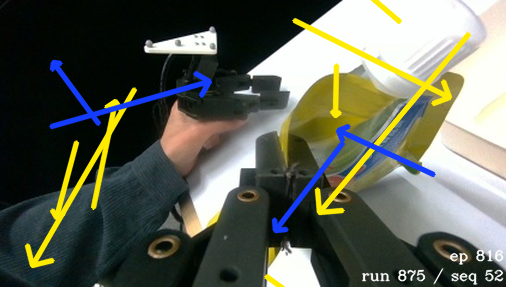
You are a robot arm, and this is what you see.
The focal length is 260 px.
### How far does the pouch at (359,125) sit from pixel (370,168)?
Roughly 55mm.

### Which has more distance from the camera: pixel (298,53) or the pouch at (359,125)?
Pixel (298,53) is the farther one.

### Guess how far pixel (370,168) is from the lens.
Maybe 175mm.

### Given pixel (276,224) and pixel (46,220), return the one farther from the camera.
Pixel (46,220), I'd say.

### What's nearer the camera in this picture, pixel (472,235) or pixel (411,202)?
The nearer one is pixel (472,235).

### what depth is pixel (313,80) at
Around 383mm.

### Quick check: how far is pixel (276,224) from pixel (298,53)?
Estimated: 411mm.

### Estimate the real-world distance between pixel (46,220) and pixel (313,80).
Roughly 394mm.

